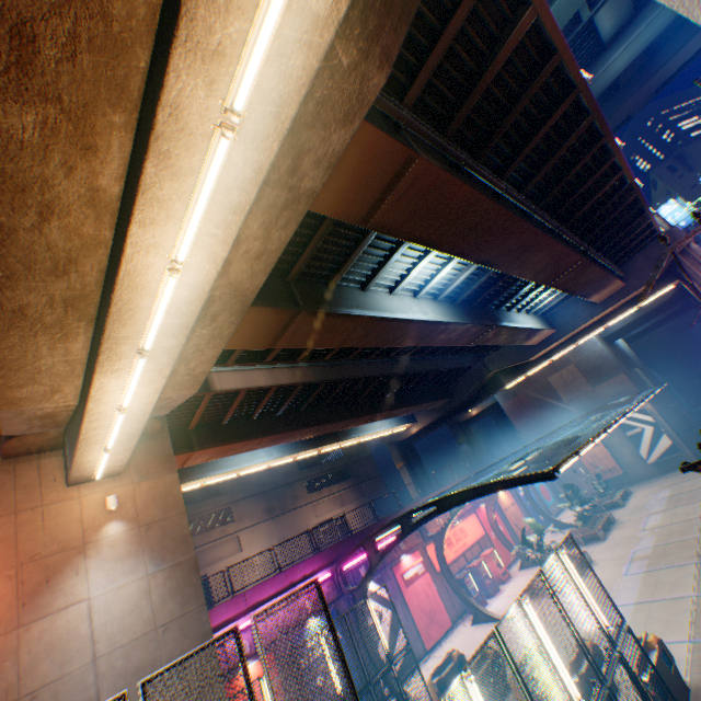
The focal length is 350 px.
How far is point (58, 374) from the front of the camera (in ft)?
25.2

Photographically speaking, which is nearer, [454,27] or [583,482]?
[454,27]

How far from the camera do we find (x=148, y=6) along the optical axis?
11.9ft

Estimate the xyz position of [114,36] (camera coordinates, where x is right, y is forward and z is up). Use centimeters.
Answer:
(-250, 371, 332)

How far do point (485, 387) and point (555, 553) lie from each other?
2586 centimetres

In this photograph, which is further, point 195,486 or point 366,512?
point 366,512

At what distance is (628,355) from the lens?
4141 cm

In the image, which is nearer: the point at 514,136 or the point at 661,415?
the point at 514,136

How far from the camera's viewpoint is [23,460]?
1107 centimetres

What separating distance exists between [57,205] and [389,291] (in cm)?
1188

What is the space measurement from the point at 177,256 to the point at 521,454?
60.8 feet

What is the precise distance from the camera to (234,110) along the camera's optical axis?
13.4 ft

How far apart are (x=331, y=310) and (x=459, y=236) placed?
4783mm

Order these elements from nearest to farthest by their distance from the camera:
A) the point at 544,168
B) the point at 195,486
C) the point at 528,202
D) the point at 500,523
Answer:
the point at 544,168
the point at 528,202
the point at 195,486
the point at 500,523

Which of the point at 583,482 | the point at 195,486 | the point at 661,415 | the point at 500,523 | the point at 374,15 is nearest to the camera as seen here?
the point at 374,15

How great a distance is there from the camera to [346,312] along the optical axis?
12.4m

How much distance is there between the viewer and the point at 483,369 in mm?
32938

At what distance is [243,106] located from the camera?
164 inches

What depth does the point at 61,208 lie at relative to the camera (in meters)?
4.91

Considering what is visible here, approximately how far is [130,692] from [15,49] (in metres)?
14.0

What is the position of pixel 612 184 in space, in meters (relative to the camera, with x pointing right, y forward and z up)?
(12.15, 16.23, 7.69)

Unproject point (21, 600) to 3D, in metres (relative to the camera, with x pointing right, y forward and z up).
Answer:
(-8.83, 9.40, -6.71)

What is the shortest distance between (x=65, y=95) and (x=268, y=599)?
19.2 m
